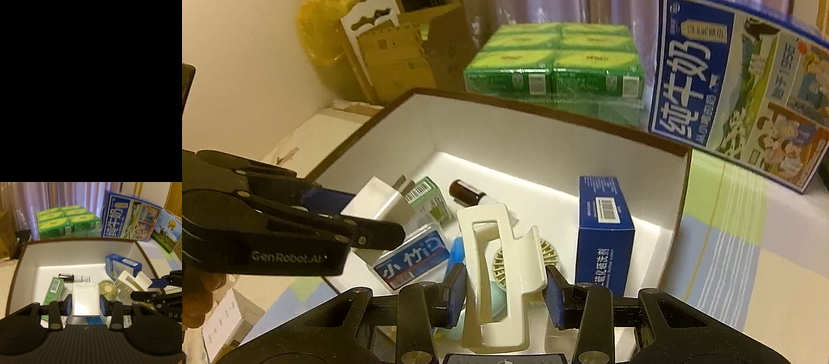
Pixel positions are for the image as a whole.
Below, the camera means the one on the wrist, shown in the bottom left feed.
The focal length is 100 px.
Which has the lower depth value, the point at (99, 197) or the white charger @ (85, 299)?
The white charger @ (85, 299).

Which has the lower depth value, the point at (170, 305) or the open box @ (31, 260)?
The point at (170, 305).

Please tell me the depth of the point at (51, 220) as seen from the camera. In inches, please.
14.8 in.

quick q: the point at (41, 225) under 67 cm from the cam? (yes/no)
Yes.

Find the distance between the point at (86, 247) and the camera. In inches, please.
12.3 in.

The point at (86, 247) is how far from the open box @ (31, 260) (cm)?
18.2 cm.

